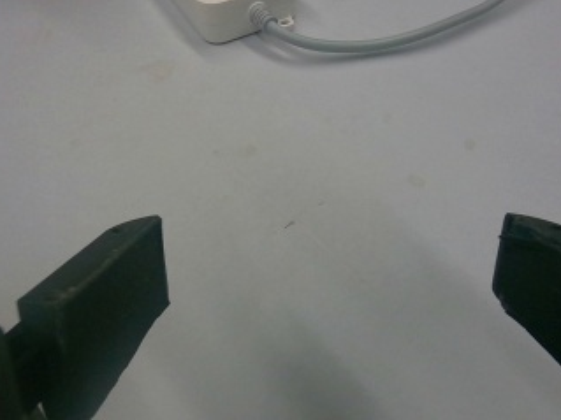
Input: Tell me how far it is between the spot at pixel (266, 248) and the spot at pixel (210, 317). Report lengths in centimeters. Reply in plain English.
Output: Roughly 3.8cm in a straight line.
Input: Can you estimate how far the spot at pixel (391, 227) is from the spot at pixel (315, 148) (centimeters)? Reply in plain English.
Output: Around 6.0cm.
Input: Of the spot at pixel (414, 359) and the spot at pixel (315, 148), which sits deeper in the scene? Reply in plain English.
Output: My answer is the spot at pixel (315, 148).
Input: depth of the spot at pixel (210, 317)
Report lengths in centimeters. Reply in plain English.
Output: Roughly 15.8cm from the viewpoint.
